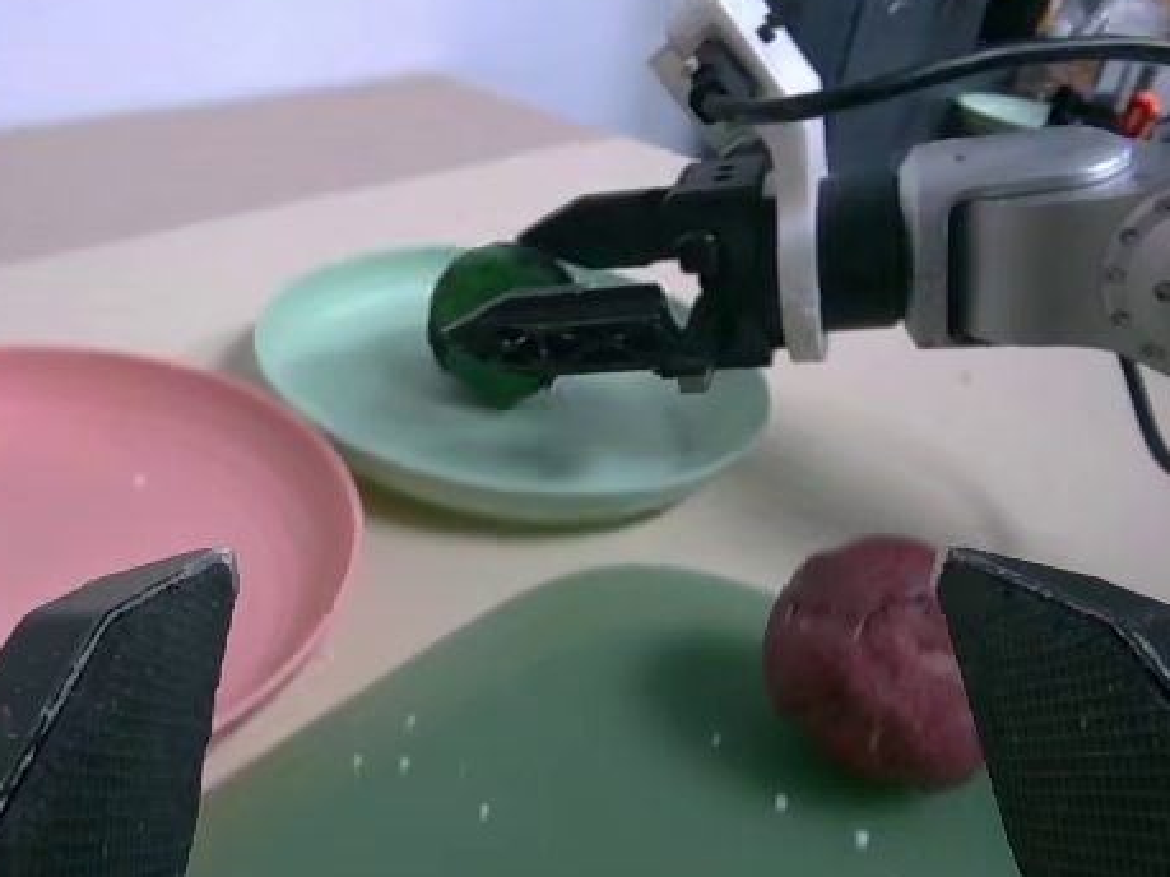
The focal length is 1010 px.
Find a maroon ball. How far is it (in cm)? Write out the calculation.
Pixel: (862, 669)
Edges: (837, 552), (888, 778)
Apparent size = √((888 − 837)² + (778 − 552)²) = 232 px
True size ≈ 5.2 cm
Distance = focal length × true size / apparent size = 1010 × 5.2 / 232 = 22.6 cm
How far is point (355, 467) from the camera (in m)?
0.319
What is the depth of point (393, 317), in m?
0.422
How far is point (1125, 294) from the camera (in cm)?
26.0
